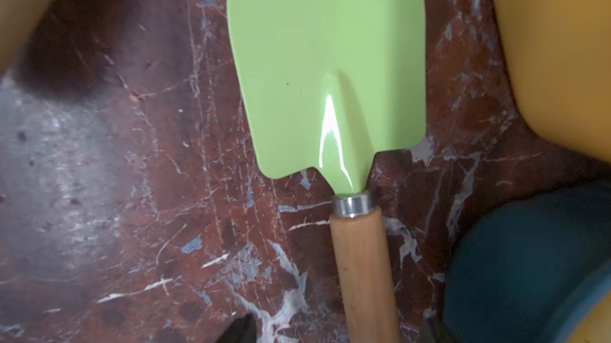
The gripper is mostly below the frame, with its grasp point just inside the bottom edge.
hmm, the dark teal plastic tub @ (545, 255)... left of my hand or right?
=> right
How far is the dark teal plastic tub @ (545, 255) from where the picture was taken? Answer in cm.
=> 11.3
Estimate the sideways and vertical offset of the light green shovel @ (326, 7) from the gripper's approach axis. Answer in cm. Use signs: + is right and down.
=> (-0.5, -8.8)
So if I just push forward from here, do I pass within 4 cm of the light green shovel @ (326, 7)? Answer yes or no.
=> no
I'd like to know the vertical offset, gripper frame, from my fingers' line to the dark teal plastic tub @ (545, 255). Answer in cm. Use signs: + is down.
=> -0.8
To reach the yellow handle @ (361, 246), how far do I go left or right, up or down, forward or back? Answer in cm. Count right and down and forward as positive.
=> (0.9, -0.9, 2.8)
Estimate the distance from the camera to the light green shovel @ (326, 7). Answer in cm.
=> 10.6
